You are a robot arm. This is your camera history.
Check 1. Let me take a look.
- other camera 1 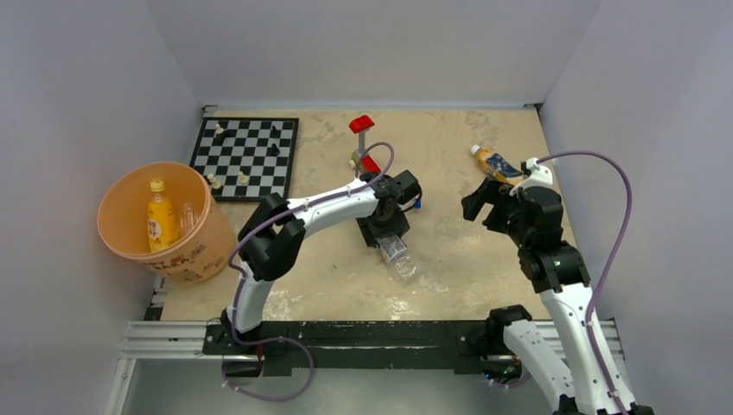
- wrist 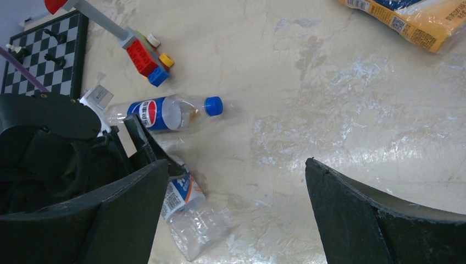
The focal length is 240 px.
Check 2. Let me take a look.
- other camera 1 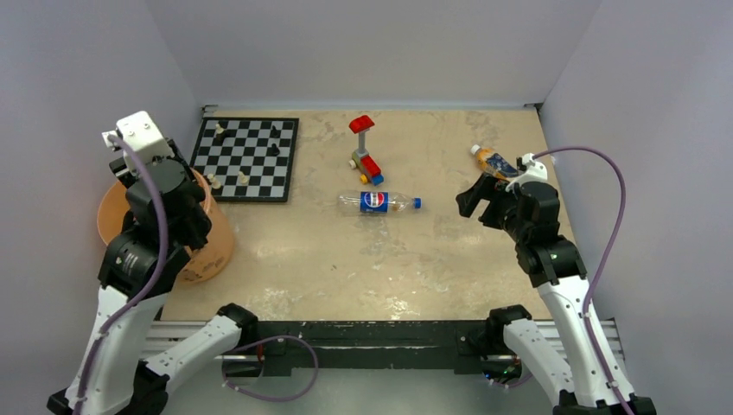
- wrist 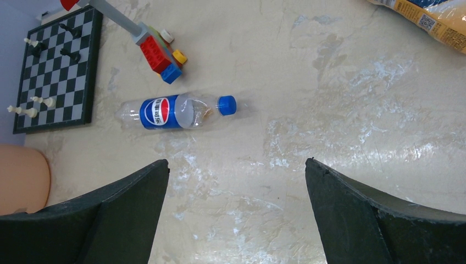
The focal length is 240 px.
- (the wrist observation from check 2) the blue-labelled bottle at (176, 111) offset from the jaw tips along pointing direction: 0.209 metres
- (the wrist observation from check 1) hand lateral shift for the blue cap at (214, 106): 0.034 metres to the left
